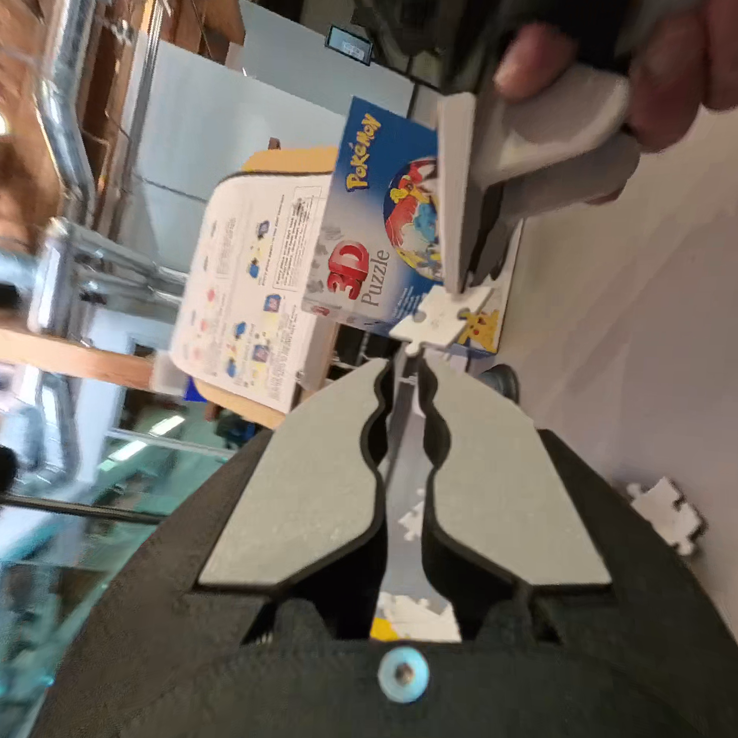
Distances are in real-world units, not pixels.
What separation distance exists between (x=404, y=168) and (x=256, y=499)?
37.8 centimetres

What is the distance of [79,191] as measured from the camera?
3.368 metres

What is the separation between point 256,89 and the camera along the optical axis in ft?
14.852

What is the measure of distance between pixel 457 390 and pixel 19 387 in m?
3.717

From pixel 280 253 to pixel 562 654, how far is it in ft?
1.738

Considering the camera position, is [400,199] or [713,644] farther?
[400,199]

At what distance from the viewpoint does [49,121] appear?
9.794 ft

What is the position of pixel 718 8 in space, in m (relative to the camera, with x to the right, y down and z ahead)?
(0.101, -0.102, 0.113)

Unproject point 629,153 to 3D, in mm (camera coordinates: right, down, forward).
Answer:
(93, -76, 139)

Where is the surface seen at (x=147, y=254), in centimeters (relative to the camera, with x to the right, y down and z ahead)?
(-226.0, -116.7, 458.2)

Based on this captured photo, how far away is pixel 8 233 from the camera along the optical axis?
361.8 centimetres

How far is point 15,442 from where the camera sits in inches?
121.53

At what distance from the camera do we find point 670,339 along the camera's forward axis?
0.200m

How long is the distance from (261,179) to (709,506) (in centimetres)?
57.9

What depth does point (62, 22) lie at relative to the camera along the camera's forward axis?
9.406ft

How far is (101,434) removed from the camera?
3972 millimetres

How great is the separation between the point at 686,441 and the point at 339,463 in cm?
18.2

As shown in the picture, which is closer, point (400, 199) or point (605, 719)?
point (605, 719)

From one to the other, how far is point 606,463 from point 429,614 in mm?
157

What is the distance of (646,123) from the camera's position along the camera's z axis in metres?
0.136
